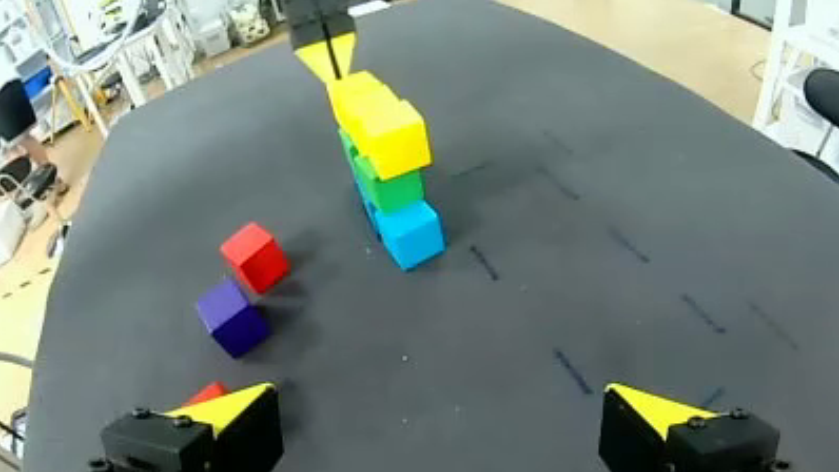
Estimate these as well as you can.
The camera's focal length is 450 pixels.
1. where is the red cube located at (254, 251) relative to the purple cube located at (228, 315) in camera left/right, up/down, forward/back terms?
(A) 0.1 centimetres to the right, 3.5 centimetres up, 3.6 centimetres forward (B) 0.1 centimetres to the right, 3.5 centimetres down, 3.6 centimetres forward
(A) 0.1 centimetres to the right, 3.5 centimetres up, 3.6 centimetres forward
2. With an aperture of 2.2 centimetres, is the gripper too narrow for the yellow cube located at (393, 140)?
(A) Yes (B) No
(A) Yes
3. State whether the yellow cube located at (393, 140) lies to the right or left of the red cube located at (254, 251) as seen in the image.
(A) right (B) left
(A) right
4. Does the yellow cube located at (393, 140) need to move down or up in the image so that it reaches the purple cube located at (228, 315)?
(A) up (B) down
(B) down
